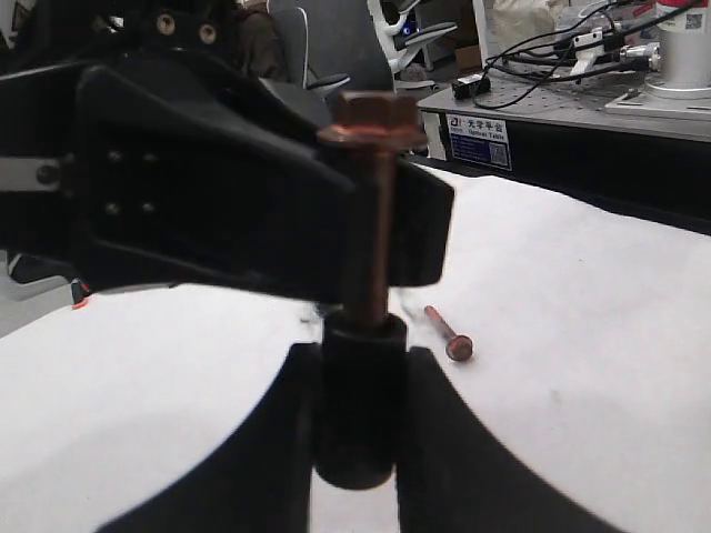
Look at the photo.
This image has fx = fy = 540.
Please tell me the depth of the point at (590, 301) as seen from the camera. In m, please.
0.418 metres
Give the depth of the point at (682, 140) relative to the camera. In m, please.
0.502 metres
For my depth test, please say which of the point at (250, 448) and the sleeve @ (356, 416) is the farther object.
the sleeve @ (356, 416)
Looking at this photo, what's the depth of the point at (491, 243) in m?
0.532 metres
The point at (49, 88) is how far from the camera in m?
0.125 metres
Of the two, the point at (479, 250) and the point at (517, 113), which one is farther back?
the point at (517, 113)
